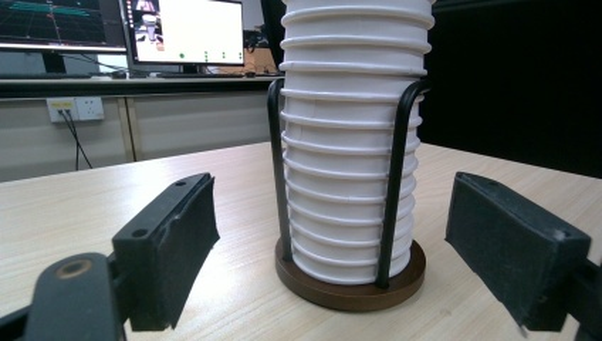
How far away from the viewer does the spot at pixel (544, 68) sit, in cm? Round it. About 61 cm from the camera.
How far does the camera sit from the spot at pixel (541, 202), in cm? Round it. About 34 cm from the camera.
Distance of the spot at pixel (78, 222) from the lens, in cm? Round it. It's 29 cm away.
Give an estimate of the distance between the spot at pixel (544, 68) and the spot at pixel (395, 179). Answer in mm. Just about 657 mm.
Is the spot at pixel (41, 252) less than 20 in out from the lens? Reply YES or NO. YES.
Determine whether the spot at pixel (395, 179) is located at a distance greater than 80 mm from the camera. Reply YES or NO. YES.
